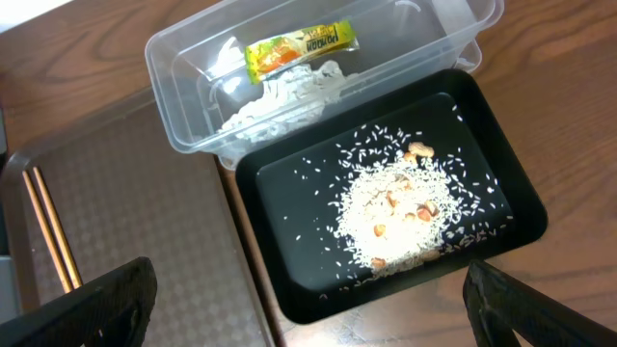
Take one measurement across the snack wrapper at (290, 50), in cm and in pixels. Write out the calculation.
Real span ~ 13.2 cm
Edges: (247, 66), (352, 29)
Span in pixels = sqrt((352 - 247)**2 + (66 - 29)**2) = 111 px
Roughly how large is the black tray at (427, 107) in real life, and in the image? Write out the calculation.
Real span ~ 27.6 cm
Edges: (258, 242), (510, 148)
Span in pixels = sqrt((510 - 258)**2 + (242 - 148)**2) = 269 px
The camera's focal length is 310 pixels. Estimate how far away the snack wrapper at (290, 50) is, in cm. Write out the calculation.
Distance from the camera = focal length * real span / span in pixels = 310 * 13.2 / 111 = 36.9 cm
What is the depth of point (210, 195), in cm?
38.6
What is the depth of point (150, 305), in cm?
9.8
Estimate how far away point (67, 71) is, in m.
0.453
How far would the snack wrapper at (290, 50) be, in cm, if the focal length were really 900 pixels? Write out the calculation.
Distance from the camera = focal length * real span / span in pixels = 900 * 13.2 / 111 = 107.0 cm
